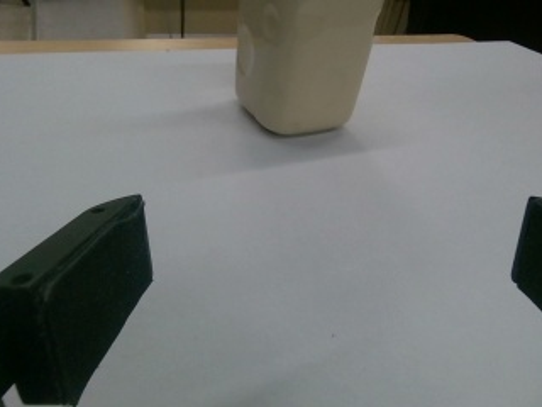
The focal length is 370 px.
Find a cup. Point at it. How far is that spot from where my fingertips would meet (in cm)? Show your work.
Where the fingertips would meet: at (326, 224), depth: about 11.2 cm
Cup: at (304, 63), depth: about 23.8 cm
Ahead = object depth - fingertip depth = 23.8 - 11.2 = 12.6 cm
Right of the fingertips: about -0.2 cm
Down from the fingertips: about -9.7 cm
Straight-line distance = sqrt(ahead^2 + right^2 + down^2) = sqrt(12.6^2 + (-0.2)^2 + (-9.7)^2) = 15.9 cm
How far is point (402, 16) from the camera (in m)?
1.805
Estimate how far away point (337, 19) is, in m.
0.229
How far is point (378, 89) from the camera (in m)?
0.385
